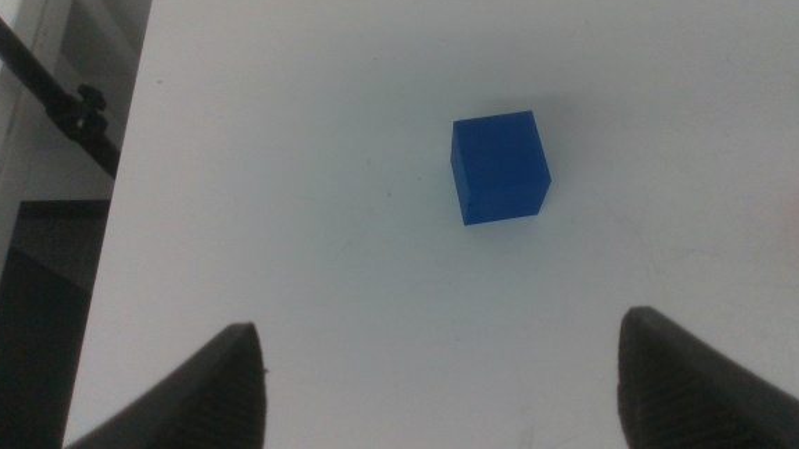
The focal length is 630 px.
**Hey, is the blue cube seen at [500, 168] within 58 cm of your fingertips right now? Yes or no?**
Yes

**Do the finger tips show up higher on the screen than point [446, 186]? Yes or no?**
No

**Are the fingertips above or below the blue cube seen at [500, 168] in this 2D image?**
Below

